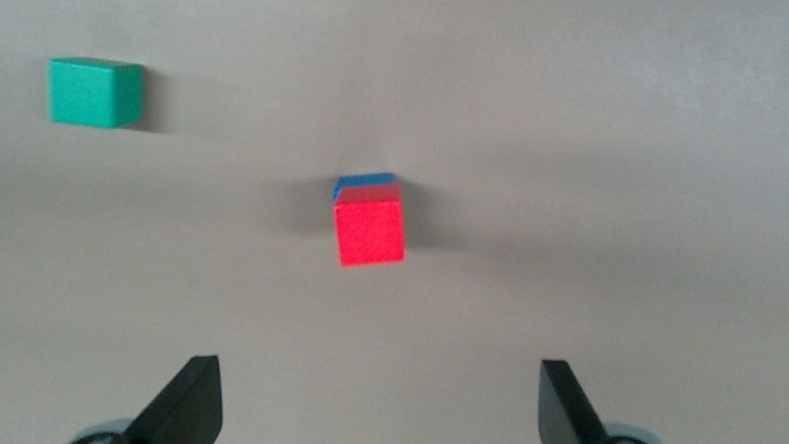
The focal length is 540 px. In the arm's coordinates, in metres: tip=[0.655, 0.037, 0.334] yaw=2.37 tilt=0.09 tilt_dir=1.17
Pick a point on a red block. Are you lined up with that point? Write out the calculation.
Red block: at (367, 209)
Spot straight below the gripper: (394, 168)
Gap right in the image ≈ -0.019 m
Gap up in the image ≈ -0.012 m
Image right, in the arm's axes = (cos(yaw), sin(yaw)) = (cos(2.37), sin(2.37)) = (-0.717, 0.697)
Image up, in the arm's axes = (-sin(yaw), cos(yaw)) = (-0.697, -0.717)
Move = gap right * image right + gap up * image up = -0.019 * (-0.717, 0.697) + (-0.012) * (-0.697, -0.717) = (0.022, -0.005) m
Target = tip + move = (0.655, 0.037) + (0.022, -0.005) = (0.677, 0.032) m
Length of the move = sqrt(0.022^2 + (-0.005)^2) = 0.023 m
Lined up (within 0.02 m)? 0.023 >= 0.02, so no
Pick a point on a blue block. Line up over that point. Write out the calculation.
Blue block: at (367, 179)
Spot straight below the gripper: (394, 168)
Gap right in the image ≈ -0.023 m
Gap up in the image ≈ -0.006 m
Image right, in the arm's axes = (cos(yaw), sin(yaw)) = (cos(2.37), sin(2.37)) = (-0.717, 0.697)
Image up, in the arm's axes = (-sin(yaw), cos(yaw)) = (-0.697, -0.717)
Move = gap right * image right + gap up * image up = -0.023 * (-0.717, 0.697) + (-0.006) * (-0.697, -0.717) = (0.021, -0.012) m
Target = tip + move = (0.655, 0.037) + (0.021, -0.012) = (0.676, 0.025) m
Length of the move = sqrt(0.021^2 + (-0.012)^2) = 0.024 m
Lined up to begin with (within 0.02 m)? 0.024 >= 0.02, so no
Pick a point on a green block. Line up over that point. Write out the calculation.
Green block: at (97, 93)
Spot straight below the gripper: (394, 168)
Gap right in the image ≈ -0.226 m
Gap up in the image ≈ 0.075 m
Image right, in the arm's axes = (cos(yaw), sin(yaw)) = (cos(2.37), sin(2.37)) = (-0.717, 0.697)
Image up, in the arm's axes = (-sin(yaw), cos(yaw)) = (-0.697, -0.717)
Move = gap right * image right + gap up * image up = -0.226 * (-0.717, 0.697) + 0.075 * (-0.697, -0.717) = (0.110, -0.211) m
Target = tip + move = (0.655, 0.037) + (0.110, -0.211) = (0.765, -0.174) m
Length of the move = sqrt(0.110^2 + (-0.211)^2) = 0.238 m
Lined up to begin with (within 0.02 m)? 0.238 >= 0.02, so no
